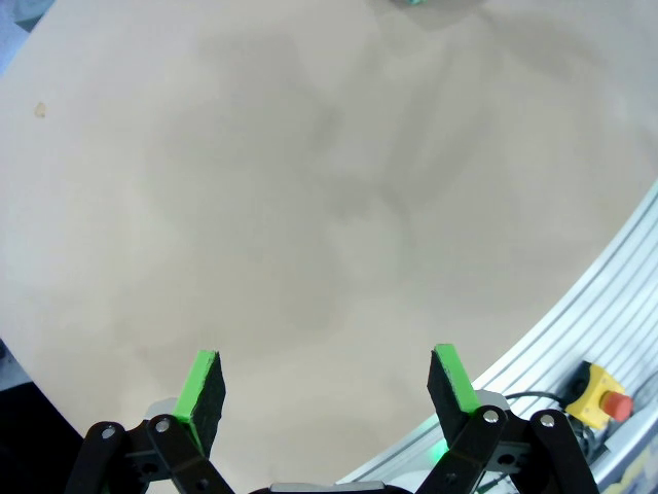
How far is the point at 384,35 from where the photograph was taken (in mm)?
272

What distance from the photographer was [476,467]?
0.07m

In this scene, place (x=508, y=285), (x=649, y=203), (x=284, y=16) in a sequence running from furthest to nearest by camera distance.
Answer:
(x=649, y=203)
(x=508, y=285)
(x=284, y=16)

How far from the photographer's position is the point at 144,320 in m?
0.32

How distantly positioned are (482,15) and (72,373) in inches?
21.43

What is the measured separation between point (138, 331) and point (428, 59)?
1.165ft

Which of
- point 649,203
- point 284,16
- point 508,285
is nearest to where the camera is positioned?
point 284,16

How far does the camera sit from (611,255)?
0.42 meters

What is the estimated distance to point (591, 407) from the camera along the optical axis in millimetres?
397

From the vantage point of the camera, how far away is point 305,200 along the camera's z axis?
0.966 ft

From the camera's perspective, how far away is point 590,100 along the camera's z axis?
27.1cm

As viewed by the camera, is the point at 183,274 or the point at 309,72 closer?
the point at 309,72

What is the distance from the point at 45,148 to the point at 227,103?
20.5 cm

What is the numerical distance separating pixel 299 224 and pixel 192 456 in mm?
231

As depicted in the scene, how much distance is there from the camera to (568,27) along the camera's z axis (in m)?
0.26

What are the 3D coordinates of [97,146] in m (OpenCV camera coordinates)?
(-0.215, -0.099, 0.291)

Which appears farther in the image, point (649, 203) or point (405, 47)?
point (649, 203)

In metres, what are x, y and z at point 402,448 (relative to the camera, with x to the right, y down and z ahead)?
(0.105, 0.275, 0.471)

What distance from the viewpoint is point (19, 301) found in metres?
0.32

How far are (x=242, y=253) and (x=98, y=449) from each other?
0.23 meters

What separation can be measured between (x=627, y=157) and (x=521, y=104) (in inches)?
5.31

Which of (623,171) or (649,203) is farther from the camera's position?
(649,203)

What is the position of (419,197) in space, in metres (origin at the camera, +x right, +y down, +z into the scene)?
(0.074, -0.045, 0.291)
